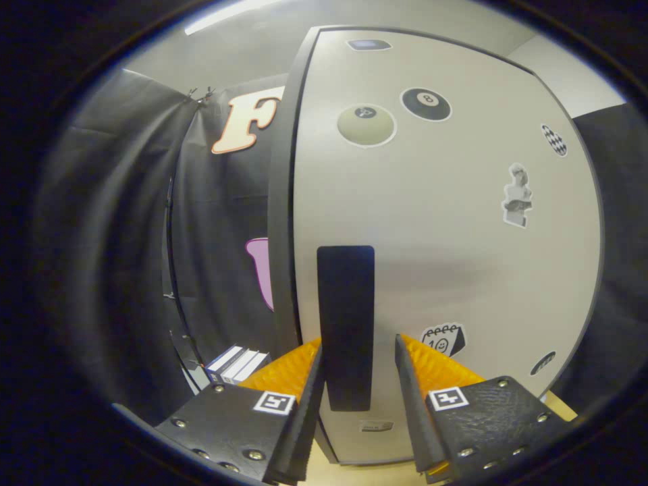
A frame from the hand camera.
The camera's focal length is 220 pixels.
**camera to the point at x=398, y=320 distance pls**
11.5 centimetres.

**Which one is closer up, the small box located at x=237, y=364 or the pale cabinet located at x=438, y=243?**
The pale cabinet.

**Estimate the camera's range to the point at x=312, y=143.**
11.5 centimetres.

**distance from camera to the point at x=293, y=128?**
11.3 centimetres.

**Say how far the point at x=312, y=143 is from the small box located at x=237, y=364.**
28.1 centimetres.

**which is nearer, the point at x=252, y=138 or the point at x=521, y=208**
The point at x=521, y=208.

